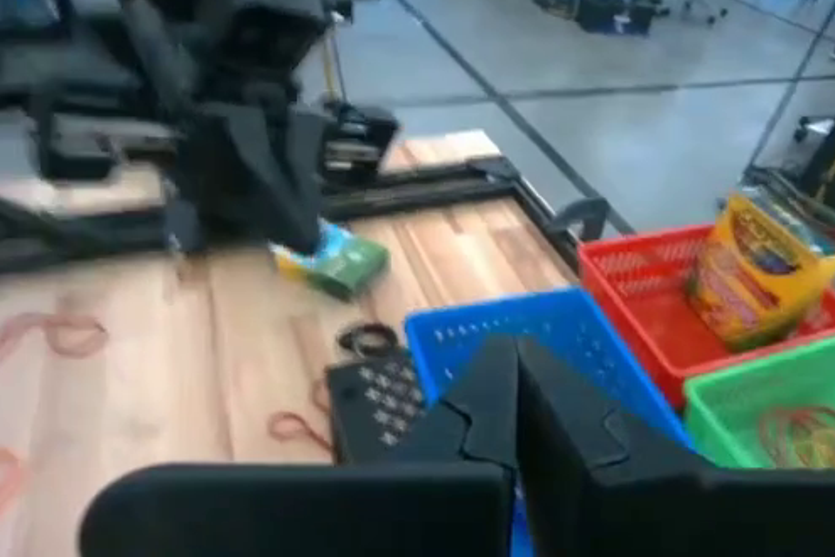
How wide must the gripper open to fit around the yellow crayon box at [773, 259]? Approx. 4.2 inches
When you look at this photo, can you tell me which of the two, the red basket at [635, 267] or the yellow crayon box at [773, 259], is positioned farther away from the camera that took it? The red basket
